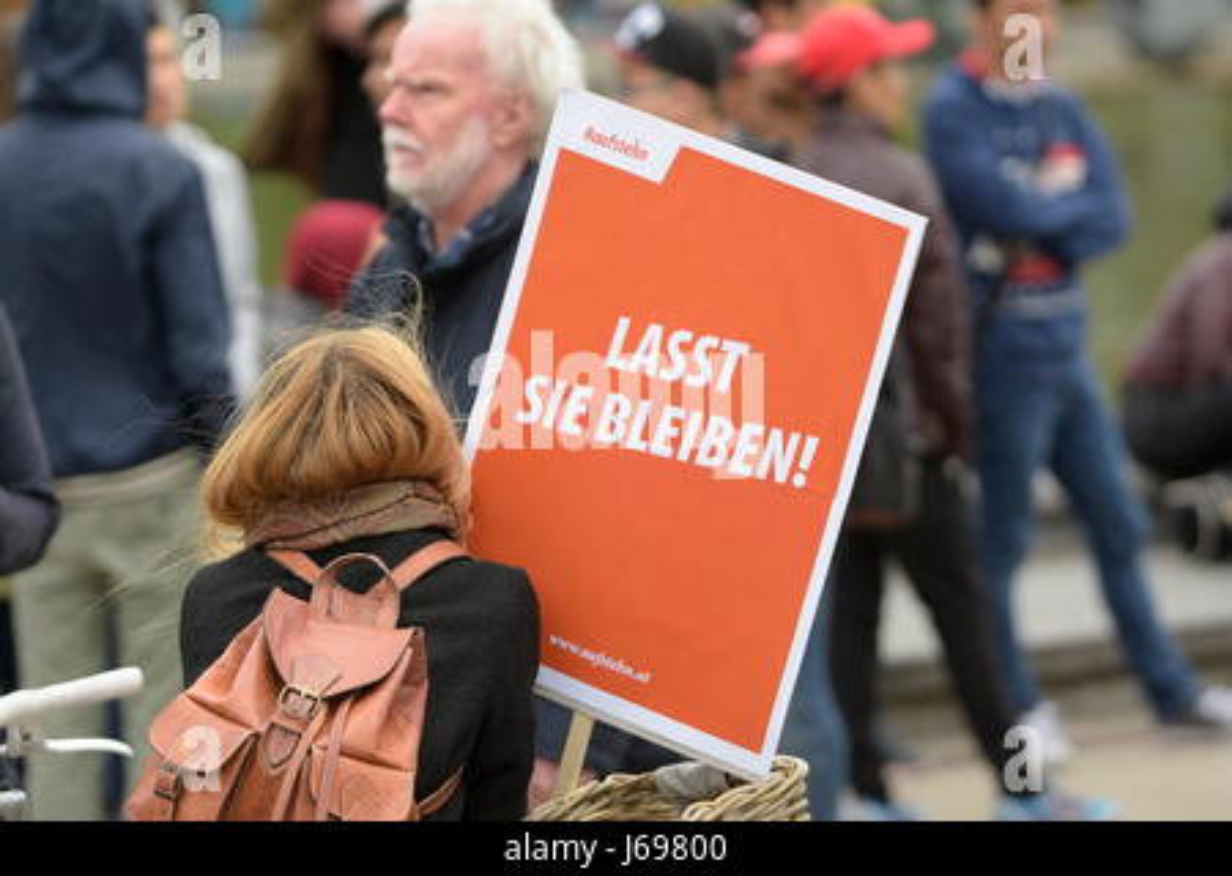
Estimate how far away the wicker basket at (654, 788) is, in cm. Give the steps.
Endpoints: (532, 810), (809, 810)
Real size: about 35.2 cm
Size in the image = 809 - 532 = 277 px
Focal length: about 5660 px
Distance = focal length * real size / size in the image = 5660 * 35.2 / 277 = 719.2 cm
